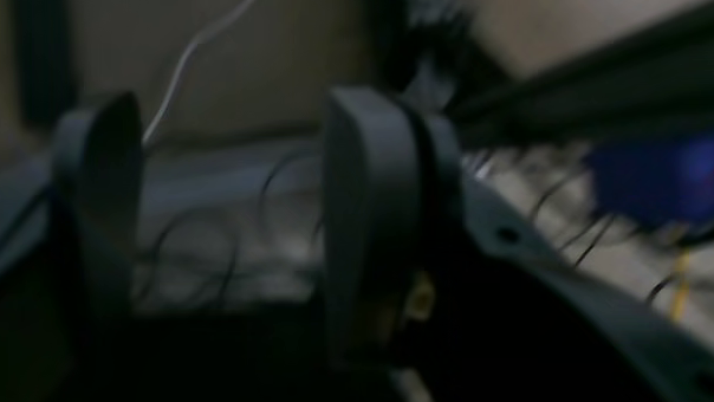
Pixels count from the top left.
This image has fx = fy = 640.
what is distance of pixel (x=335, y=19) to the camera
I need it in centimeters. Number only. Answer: 69.7
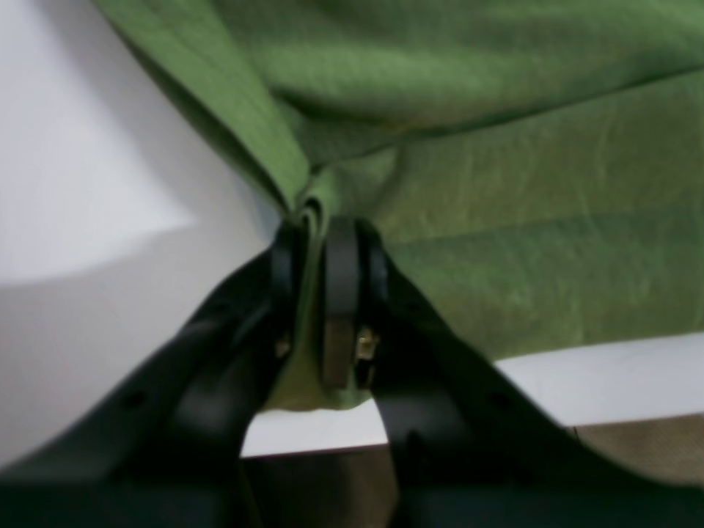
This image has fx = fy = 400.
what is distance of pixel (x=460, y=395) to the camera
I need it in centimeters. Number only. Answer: 6.5
